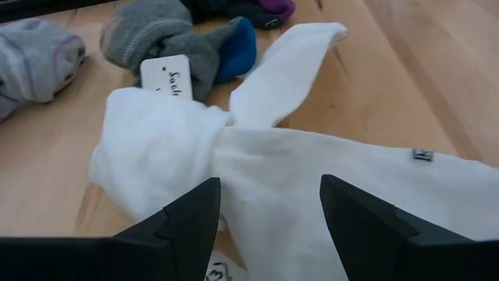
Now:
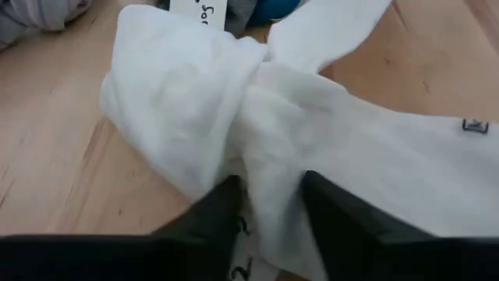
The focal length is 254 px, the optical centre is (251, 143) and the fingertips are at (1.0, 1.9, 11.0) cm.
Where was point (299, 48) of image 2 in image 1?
[252, 110]
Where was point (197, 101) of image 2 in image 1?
[174, 163]
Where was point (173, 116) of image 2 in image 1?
[154, 177]
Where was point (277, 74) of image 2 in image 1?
[239, 134]
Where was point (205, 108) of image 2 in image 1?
[181, 168]
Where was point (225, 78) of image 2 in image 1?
[196, 142]
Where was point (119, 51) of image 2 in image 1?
[108, 128]
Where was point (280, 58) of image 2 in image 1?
[241, 120]
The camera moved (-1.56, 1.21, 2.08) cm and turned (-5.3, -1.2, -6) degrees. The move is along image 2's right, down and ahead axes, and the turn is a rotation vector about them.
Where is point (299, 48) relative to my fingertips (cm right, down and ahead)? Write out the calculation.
Match in image 1: (252, 110)
Lens distortion: small
Without the rotation = (252, 110) rotated by (5.3, 1.2, 6) degrees = (262, 86)
Disparity in y = 86 - 48 = 38 px
Pixels from centre = 86 - 143 = -57 px
Depth = (focal length * move down - pixels from centre * move ahead) / disparity = (254 * 1.21 - (-57) * 2.08) / 38 = (307.34 - (-118.56)) / 38 = 425.9 / 38 = 11.2 cm
Right of the camera = (x - centre x) * depth / focal length = (299 - 251) * 11.2 / 254 = 2.1 cm
Down from the camera = (y - centre y) * depth / focal length = (48 - 143) * 11.2 / 254 = -4.2 cm
From the fingertips = (right, down, depth) - fingertips = (2.1, -4.2, 11.2) - (1.0, 1.9, 11.0) = (1.1, -6.1, 0.2) cm
Between the fingers? no
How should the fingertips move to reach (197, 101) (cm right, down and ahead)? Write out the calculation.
Match in image 1: (174, 163)
Lens distortion: small
Without the rotation = (174, 163) rotated by (5.3, 1.2, 6) degrees = (179, 132)
Disparity in y = 132 - 101 = 31 px
Pixels from centre = 132 - 143 = -11 px
Depth = (focal length * move down - pixels from centre * move ahead) / disparity = (254 * 1.21 - (-11) * 2.08) / 31 = (307.34 - (-22.88)) / 31 = 330.22 / 31 = 10.7 cm
Right of the camera = (x - centre x) * depth / focal length = (197 - 251) * 10.7 / 254 = -2.3 cm
Down from the camera = (y - centre y) * depth / focal length = (101 - 143) * 10.7 / 254 = -1.8 cm
From the fingertips = (right, down, depth) - fingertips = (-2.3, -1.8, 10.7) - (1.0, 1.9, 11.0) = (-3.3, -3.7, -0.3) cm
Between the fingers? no
